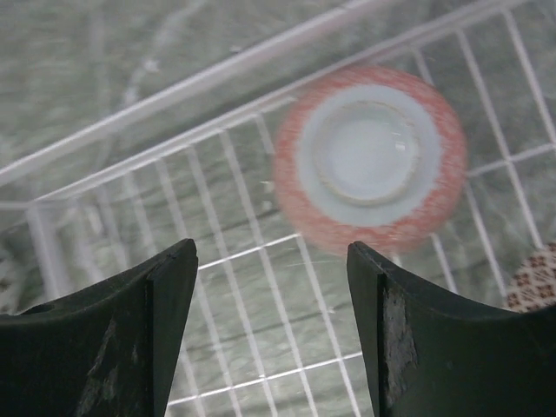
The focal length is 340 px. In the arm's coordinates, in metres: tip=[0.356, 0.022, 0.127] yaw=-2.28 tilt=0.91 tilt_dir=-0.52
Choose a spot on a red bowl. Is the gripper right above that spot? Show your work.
Red bowl: at (369, 156)
Spot straight below the gripper: (317, 228)
Error right in the picture ≈ 0.039 m
Error up in the picture ≈ 0.042 m
Picture right, in the arm's axes = (cos(yaw), sin(yaw)) = (cos(-2.28), sin(-2.28)) = (-0.651, -0.759)
Picture up, in the arm's axes = (-sin(yaw), cos(yaw)) = (0.759, -0.651)
Move = error right × picture right + error up × picture up = 0.039 × (-0.651, -0.759) + 0.042 × (0.759, -0.651) = (0.006, -0.057) m
Goal = tip + move = (0.356, 0.022) + (0.006, -0.057) = (0.362, -0.035) m
Length of the move = √(0.006² + (-0.057)²) = 0.057 m
Lined up (within 0.02 m)? 0.057 ≥ 0.02, so no
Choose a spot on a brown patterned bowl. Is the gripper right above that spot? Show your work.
Brown patterned bowl: at (537, 280)
Spot straight below the gripper: (317, 228)
Error right in the picture ≈ 0.153 m
Error up in the picture ≈ -0.034 m
Picture right, in the arm's axes = (cos(yaw), sin(yaw)) = (cos(-2.28), sin(-2.28)) = (-0.651, -0.759)
Picture up, in the arm's axes = (-sin(yaw), cos(yaw)) = (0.759, -0.651)
Move = error right × picture right + error up × picture up = 0.153 × (-0.651, -0.759) + (-0.034) × (0.759, -0.651) = (-0.125, -0.094) m
Goal = tip + move = (0.356, 0.022) + (-0.125, -0.094) = (0.231, -0.072) m
Length of the move = √((-0.125)² + (-0.094)²) = 0.156 m
Lined up (within 0.02 m)? 0.156 ≥ 0.02, so no
